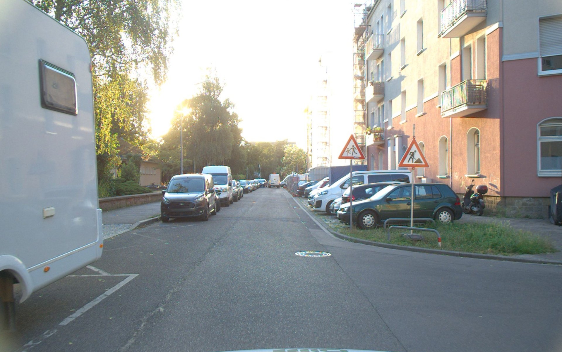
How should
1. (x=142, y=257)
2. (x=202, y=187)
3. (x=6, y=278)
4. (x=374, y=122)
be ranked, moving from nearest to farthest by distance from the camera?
(x=6, y=278), (x=142, y=257), (x=202, y=187), (x=374, y=122)

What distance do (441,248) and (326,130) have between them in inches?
2160

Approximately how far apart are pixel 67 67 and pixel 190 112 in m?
57.8

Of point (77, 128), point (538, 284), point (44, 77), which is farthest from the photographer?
point (538, 284)

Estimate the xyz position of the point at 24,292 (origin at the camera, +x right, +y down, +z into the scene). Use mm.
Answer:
(-2365, 1030, 4281)

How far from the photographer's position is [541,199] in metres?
17.3

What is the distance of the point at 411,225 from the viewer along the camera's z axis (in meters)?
14.3

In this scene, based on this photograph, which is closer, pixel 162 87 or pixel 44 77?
pixel 44 77

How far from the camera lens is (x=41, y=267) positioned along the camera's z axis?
472cm

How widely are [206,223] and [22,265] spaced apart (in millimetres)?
13122

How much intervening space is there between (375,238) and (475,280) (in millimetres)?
5191

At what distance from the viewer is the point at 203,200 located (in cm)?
1815

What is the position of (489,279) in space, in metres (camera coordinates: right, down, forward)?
(3.29, 1.63, 7.64)

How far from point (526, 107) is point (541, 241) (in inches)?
338

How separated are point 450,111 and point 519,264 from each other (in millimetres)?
12787

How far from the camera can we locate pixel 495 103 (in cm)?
1844

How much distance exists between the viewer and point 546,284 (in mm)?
7330

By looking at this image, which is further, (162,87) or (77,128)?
(162,87)

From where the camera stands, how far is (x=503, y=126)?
704 inches

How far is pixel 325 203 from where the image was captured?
2197 centimetres

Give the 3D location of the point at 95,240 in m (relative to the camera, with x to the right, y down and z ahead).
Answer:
(-2.44, 0.83, 6.08)

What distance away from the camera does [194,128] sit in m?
61.3
